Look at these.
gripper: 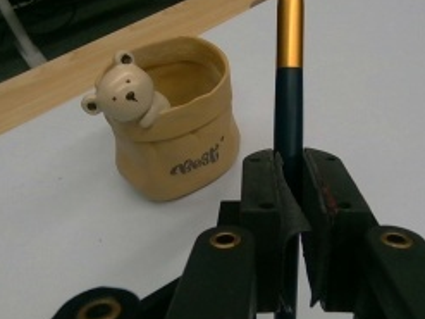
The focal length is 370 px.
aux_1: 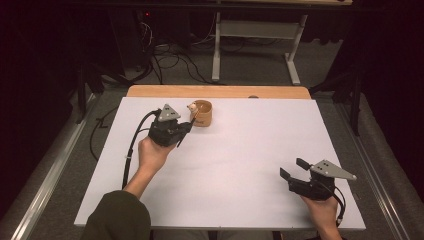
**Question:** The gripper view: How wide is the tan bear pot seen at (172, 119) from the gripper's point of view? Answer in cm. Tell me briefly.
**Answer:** Around 8.0 centimeters, I'd say.

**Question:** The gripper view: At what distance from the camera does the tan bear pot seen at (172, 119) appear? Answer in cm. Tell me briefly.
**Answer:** The tan bear pot seen at (172, 119) sits about 20.2 centimeters away.

